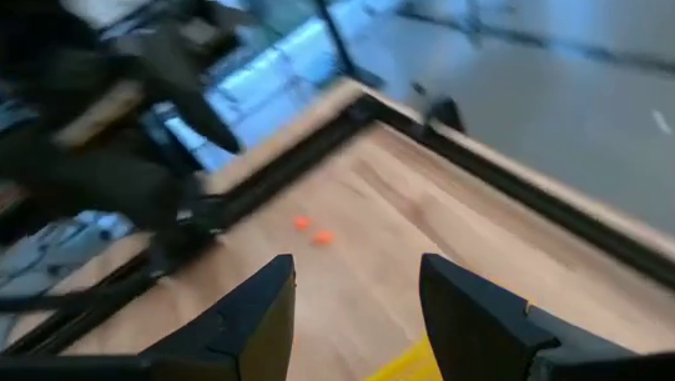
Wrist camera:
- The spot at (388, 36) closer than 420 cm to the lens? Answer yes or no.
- Yes
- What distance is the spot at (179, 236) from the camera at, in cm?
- 60.2 cm
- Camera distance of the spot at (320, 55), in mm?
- 3008 mm
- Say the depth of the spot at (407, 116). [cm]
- 60.7 cm
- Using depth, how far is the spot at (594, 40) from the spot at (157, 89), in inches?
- 89.7 in
